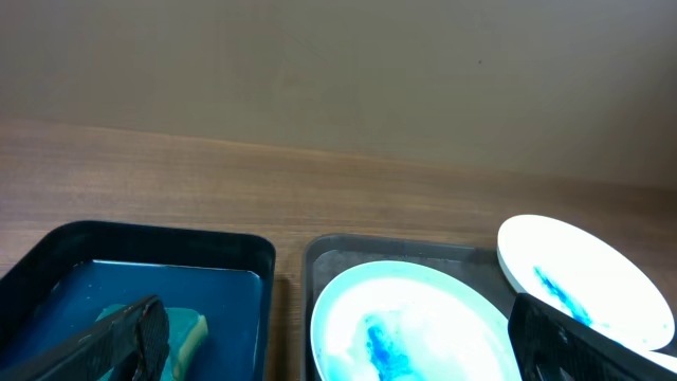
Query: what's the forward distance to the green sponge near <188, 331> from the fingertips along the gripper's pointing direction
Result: 9.7 centimeters ahead.
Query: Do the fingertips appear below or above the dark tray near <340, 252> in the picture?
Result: In the picture, the fingertips are below the dark tray near <340, 252>.
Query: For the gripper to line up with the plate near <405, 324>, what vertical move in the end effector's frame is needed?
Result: It's 17.0 centimeters down.
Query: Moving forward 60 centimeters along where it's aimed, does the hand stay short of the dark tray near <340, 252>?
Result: No
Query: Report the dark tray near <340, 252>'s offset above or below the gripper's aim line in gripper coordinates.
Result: The up/down offset of the dark tray near <340, 252> from the tool axis, in the gripper's own frame, is 15.7 centimeters down.
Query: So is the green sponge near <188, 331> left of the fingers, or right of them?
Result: Left.
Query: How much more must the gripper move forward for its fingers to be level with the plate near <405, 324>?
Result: The plate near <405, 324> is 15.3 centimeters ahead.
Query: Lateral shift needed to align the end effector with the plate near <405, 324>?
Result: Approximately 5.9 centimeters to the right.
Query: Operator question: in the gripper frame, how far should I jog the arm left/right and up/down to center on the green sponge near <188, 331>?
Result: It's 10.3 centimeters to the left and 11.7 centimeters down.
